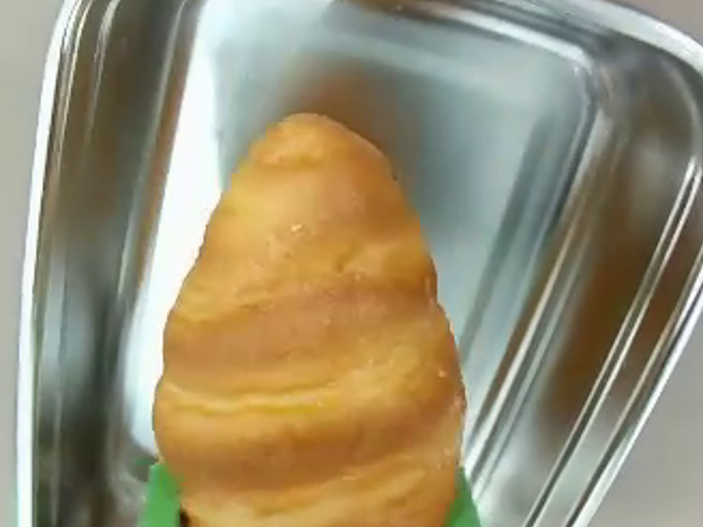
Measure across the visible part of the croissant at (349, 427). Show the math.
Physical size ≈ 5.0 cm
Edges: (152, 406), (459, 440)
Size in the image = √((459 − 152)² + (440 − 406)²) = 309 px
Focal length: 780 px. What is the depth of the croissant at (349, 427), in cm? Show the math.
Depth = focal length × physical size / size in the image = 780 × 5.0 / 309 = 12.6 cm
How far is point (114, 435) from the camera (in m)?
0.216
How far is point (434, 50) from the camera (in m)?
0.170
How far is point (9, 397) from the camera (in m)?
0.224
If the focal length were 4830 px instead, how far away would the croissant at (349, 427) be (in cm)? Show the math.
Depth = focal length × physical size / size in the image = 4830 × 5.0 / 309 = 78.2 cm
